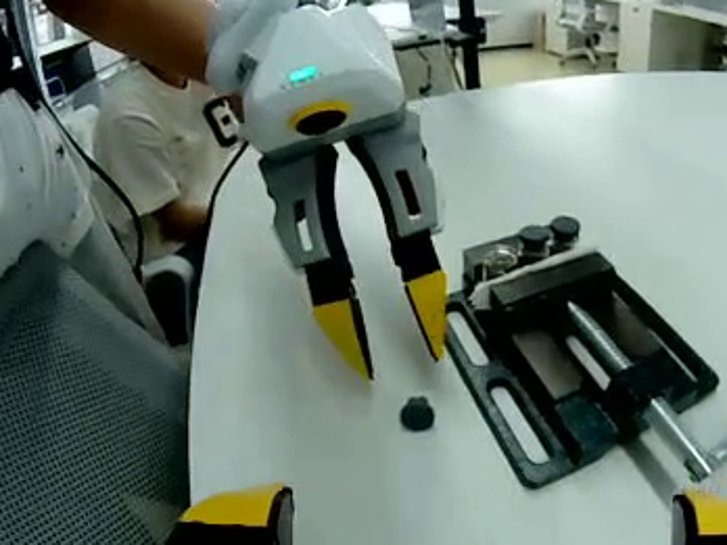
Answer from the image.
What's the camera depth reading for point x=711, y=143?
42.7 centimetres.
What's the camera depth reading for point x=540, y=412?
21.6 centimetres.
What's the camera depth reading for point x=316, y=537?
20.0 centimetres.
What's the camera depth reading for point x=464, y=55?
81.7 centimetres.
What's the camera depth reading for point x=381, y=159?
23.4 centimetres.
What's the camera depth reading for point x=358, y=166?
53.3 centimetres.
